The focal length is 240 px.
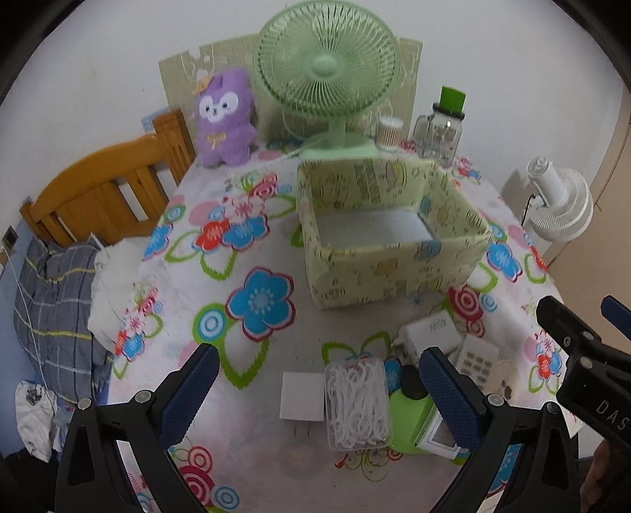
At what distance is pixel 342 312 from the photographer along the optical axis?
0.269 m

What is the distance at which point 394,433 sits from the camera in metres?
0.185

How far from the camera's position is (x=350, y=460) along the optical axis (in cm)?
17.9

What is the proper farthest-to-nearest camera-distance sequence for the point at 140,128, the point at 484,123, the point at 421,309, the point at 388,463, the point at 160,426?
the point at 484,123 > the point at 140,128 > the point at 421,309 > the point at 388,463 > the point at 160,426

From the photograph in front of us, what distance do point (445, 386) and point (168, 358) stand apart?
279 mm

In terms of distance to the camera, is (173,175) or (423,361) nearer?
(423,361)

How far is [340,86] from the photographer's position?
0.865ft

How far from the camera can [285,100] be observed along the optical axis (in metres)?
0.302

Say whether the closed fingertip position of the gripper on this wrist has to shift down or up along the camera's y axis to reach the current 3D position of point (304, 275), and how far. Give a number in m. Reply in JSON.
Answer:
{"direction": "up", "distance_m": 0.036}

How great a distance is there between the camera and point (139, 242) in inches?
16.89

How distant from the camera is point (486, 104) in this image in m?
0.416

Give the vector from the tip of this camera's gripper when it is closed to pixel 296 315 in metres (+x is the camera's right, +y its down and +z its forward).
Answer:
(-0.024, 0.009, 0.137)

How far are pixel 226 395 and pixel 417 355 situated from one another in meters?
0.196

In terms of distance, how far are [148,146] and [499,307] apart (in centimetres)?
78.5

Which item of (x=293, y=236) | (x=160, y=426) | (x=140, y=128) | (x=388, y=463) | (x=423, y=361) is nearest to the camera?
(x=160, y=426)

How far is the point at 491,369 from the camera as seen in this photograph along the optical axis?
18.1 cm

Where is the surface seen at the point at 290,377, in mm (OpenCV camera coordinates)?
(-26, 92, 206)

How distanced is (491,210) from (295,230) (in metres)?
0.382

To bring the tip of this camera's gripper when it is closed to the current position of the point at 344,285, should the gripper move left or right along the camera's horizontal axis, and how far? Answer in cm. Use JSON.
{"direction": "right", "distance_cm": 2.5}

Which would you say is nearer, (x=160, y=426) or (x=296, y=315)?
(x=160, y=426)

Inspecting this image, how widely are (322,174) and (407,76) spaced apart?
405 millimetres

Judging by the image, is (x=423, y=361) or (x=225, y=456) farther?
(x=225, y=456)

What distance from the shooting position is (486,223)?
214 mm

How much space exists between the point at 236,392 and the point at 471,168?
0.650 metres

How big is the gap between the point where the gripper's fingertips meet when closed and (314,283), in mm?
97

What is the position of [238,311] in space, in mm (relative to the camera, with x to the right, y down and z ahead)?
(-93, 41, 271)

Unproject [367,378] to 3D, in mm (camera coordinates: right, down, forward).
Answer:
(45, 94, 207)
